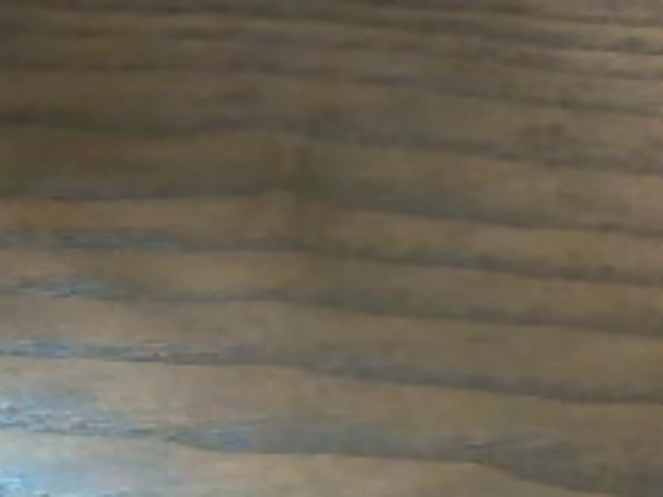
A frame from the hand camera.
Pixel x=603, y=225 from pixel x=557, y=136, distance in cm? Round it. 2
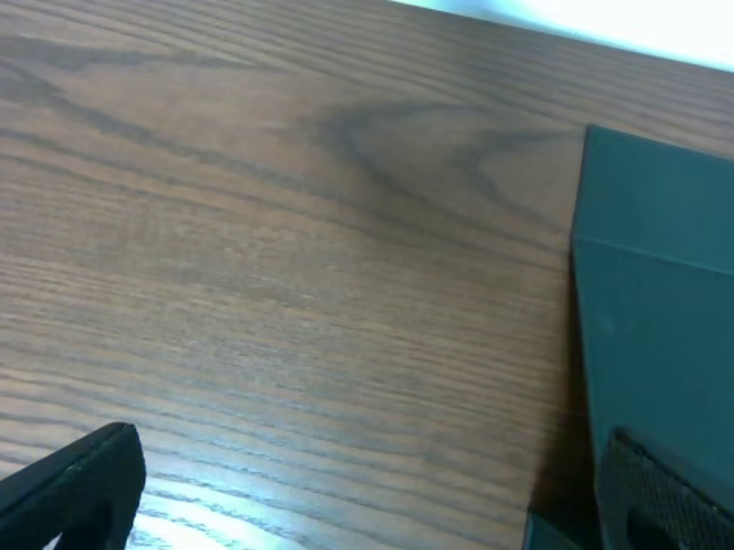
Pixel x=149, y=512 from pixel x=367, y=495, distance in cm? Round it. 12
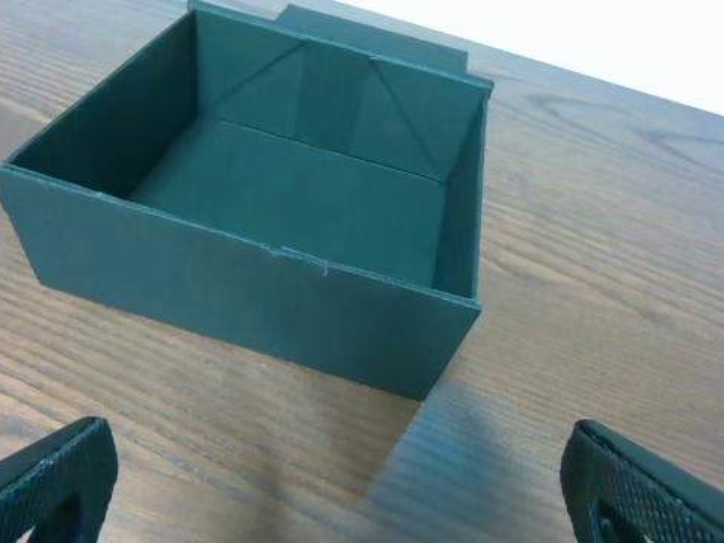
Pixel x=501, y=317 from pixel x=18, y=515, distance in cm? Round it. 26
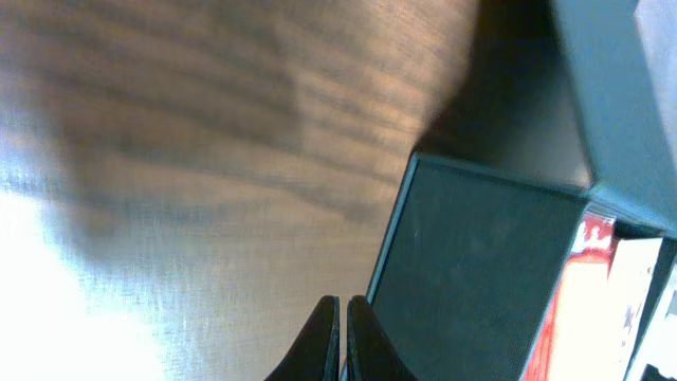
Pixel x=439, y=46 from pixel x=47, y=103, distance in cm? Round it. 16
